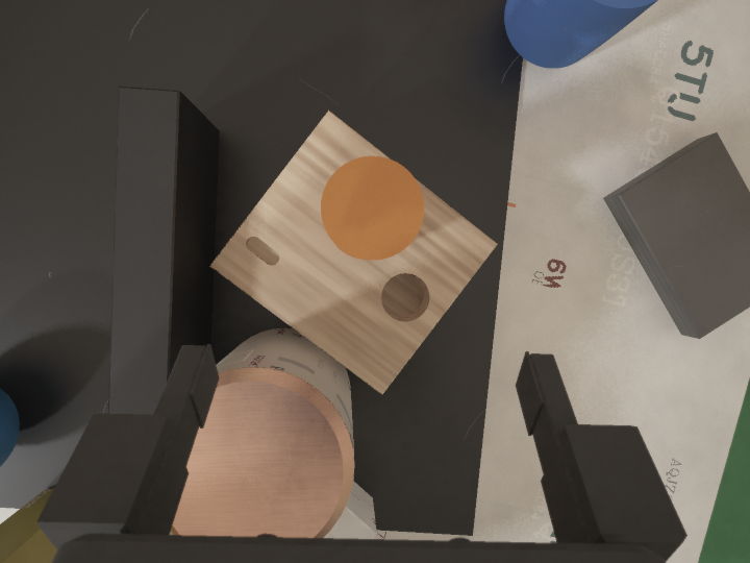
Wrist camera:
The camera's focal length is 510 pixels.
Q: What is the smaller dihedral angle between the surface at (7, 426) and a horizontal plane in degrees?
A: 90°.
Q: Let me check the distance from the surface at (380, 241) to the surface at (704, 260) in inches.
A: 8.2 inches.
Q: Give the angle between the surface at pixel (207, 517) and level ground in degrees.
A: 0°.
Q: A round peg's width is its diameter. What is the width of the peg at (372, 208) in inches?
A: 1.5 inches.
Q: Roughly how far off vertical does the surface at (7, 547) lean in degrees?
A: 0°.
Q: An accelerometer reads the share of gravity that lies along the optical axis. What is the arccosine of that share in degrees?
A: 4°.
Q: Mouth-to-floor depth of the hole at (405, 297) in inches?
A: 0.7 inches.
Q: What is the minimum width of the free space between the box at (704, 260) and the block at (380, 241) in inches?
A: 3.2 inches.
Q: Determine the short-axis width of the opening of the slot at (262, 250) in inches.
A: 0.3 inches.
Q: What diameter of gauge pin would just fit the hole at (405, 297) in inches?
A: 0.9 inches.
